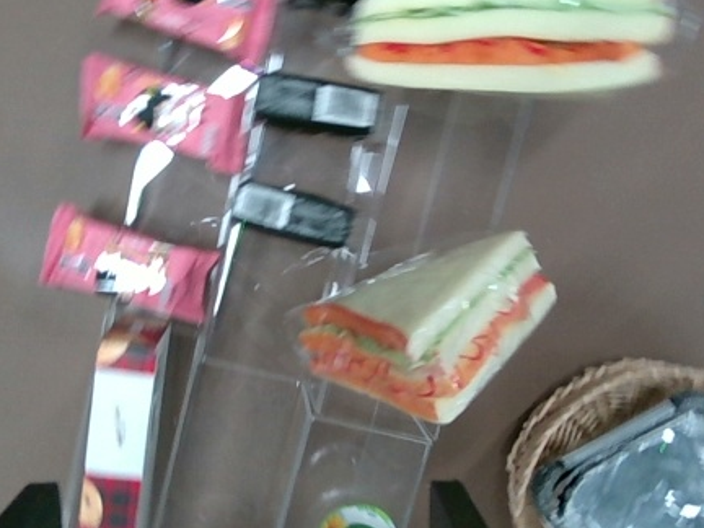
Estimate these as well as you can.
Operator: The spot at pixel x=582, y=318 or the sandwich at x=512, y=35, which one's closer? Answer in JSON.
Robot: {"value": "sandwich at x=512, y=35"}
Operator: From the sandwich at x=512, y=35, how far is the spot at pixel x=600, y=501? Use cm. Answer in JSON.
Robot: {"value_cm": 37.0}
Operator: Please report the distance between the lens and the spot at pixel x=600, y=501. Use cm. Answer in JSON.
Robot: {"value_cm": 50.1}
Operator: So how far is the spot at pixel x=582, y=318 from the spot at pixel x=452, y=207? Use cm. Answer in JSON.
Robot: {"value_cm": 15.1}
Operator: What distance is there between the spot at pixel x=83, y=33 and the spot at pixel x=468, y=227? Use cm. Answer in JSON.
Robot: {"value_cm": 34.8}
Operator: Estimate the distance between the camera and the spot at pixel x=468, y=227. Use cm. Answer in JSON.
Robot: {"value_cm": 53.7}
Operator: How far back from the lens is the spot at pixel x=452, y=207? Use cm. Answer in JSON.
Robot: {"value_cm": 53.4}
